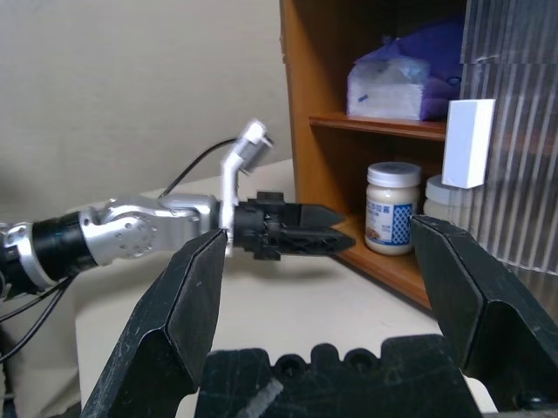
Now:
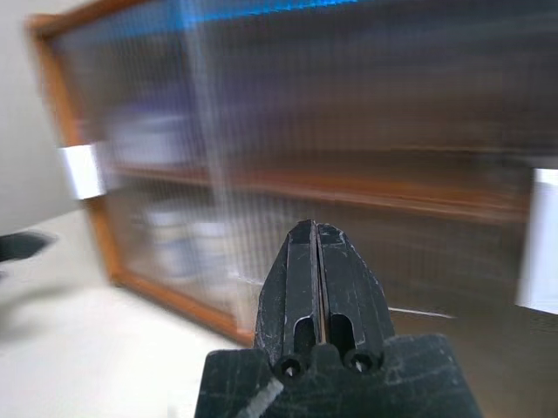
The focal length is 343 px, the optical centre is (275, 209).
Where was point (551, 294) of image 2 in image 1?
out of view
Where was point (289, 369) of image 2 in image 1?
on the gripper
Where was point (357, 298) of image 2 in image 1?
on the gripper
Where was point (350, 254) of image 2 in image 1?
on the gripper
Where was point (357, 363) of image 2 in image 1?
on the gripper
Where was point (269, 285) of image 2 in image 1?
on the gripper
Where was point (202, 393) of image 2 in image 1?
on the gripper
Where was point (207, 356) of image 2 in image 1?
on the gripper
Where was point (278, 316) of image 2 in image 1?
on the gripper
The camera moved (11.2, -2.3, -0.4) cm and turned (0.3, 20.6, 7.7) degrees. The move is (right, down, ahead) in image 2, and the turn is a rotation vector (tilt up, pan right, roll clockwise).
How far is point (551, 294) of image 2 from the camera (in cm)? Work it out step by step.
In image 1: out of view, so can't triangulate
Estimated depth ≈ 12.6 cm
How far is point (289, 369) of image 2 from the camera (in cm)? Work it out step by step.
In image 1: it moves with the camera, so can't triangulate
Estimated depth ≈ 6.0 cm
